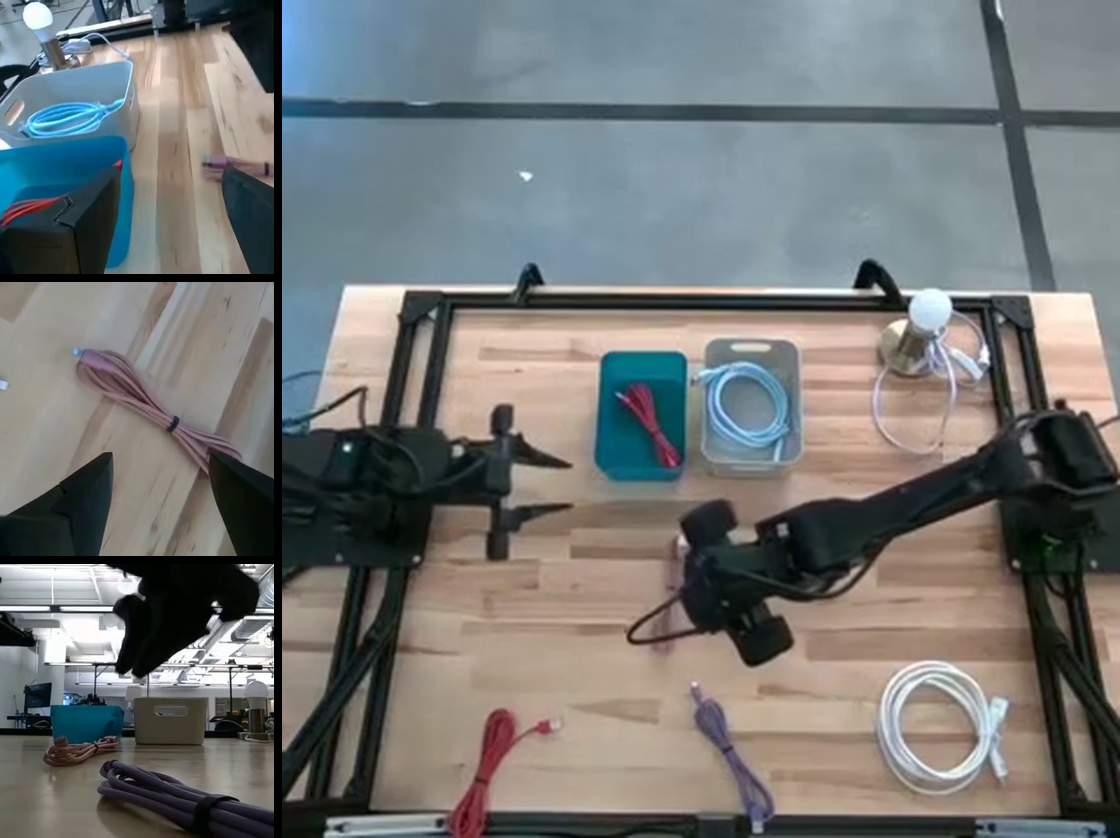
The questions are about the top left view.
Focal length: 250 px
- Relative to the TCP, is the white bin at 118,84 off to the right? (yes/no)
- no
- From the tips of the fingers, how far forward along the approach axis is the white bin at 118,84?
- About 334 mm, forward only.
